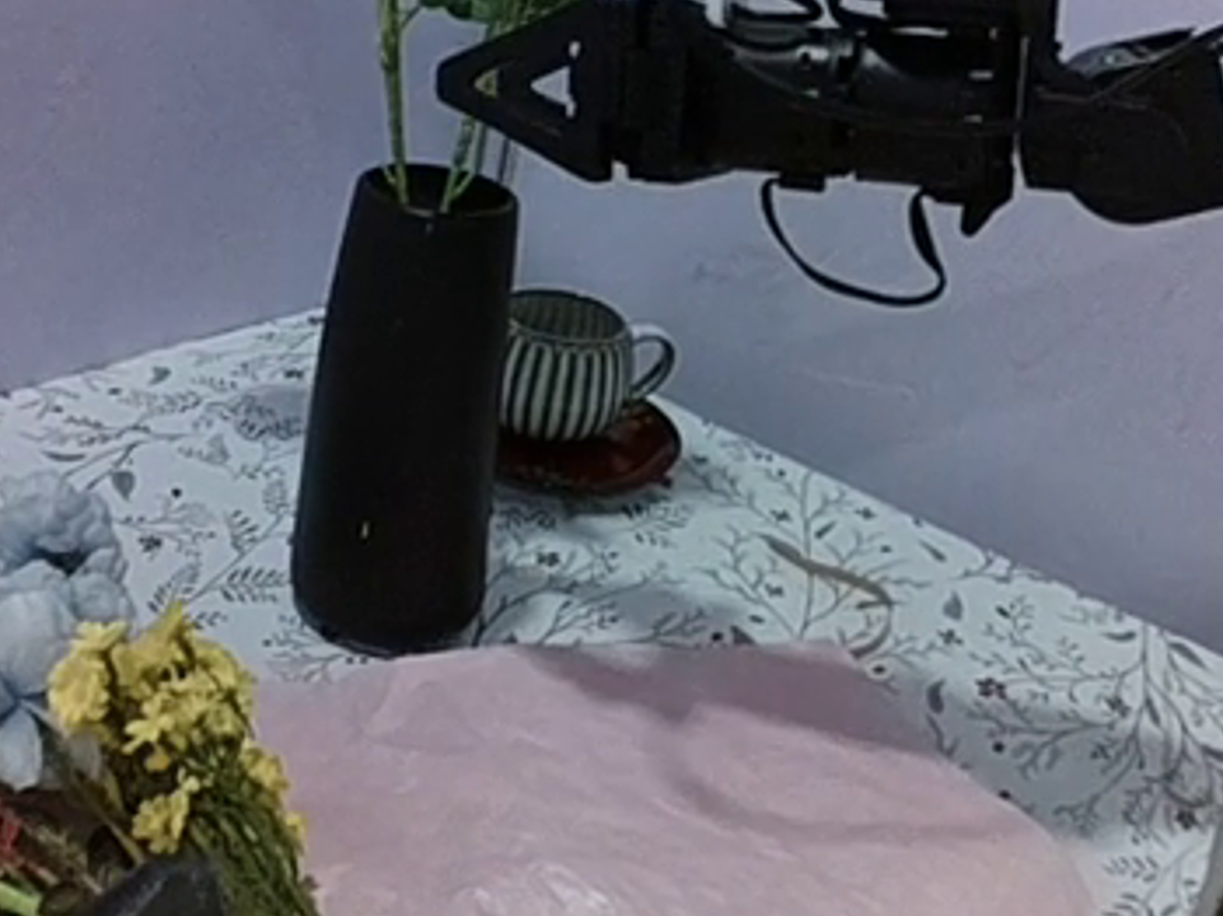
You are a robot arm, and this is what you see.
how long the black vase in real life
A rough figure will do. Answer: 223 mm
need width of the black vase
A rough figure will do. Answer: 80 mm
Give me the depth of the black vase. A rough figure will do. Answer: 498 mm
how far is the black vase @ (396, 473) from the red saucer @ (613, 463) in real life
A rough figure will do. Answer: 237 mm
